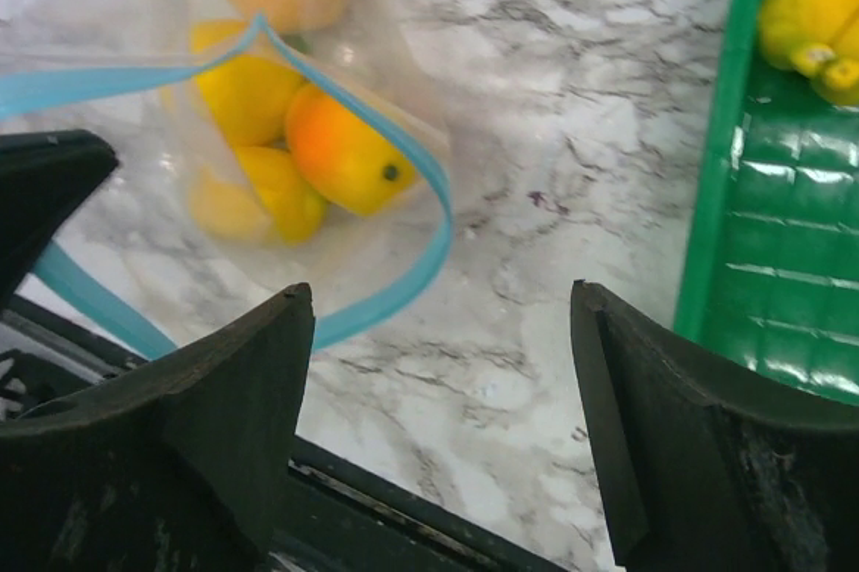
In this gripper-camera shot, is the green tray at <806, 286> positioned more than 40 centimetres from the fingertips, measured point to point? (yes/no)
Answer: no
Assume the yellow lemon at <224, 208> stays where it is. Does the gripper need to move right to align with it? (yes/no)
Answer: no
